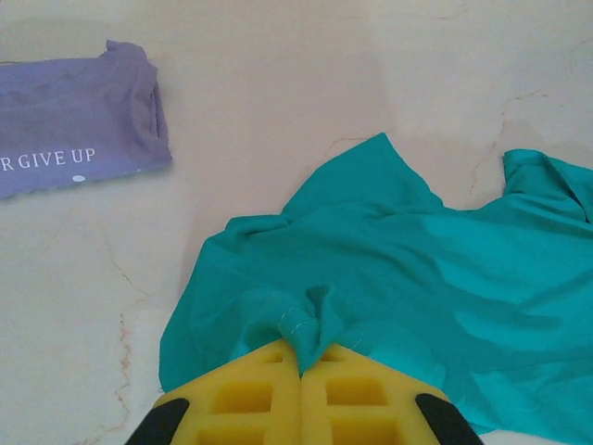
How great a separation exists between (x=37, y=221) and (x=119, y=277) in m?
0.10

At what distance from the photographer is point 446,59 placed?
484 mm

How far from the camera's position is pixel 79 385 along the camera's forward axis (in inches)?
10.74

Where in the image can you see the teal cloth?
(315, 315)

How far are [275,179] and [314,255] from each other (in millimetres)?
98

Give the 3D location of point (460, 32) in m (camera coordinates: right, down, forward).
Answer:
(0.232, -0.270, 0.515)

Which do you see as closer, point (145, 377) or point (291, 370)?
point (291, 370)

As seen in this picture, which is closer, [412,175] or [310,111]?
[412,175]

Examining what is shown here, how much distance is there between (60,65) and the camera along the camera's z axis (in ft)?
1.22

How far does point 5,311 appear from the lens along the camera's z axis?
0.958 ft

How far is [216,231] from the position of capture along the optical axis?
13.41 inches

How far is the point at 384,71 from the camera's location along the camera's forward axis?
0.46m

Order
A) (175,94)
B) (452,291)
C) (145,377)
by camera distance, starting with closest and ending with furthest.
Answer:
(145,377)
(452,291)
(175,94)

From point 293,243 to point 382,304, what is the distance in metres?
0.09

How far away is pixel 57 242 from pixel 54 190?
56 mm

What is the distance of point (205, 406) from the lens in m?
0.06

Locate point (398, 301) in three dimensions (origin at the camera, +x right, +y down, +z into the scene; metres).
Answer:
(0.086, 0.067, 0.306)

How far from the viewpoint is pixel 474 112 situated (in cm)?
44.3
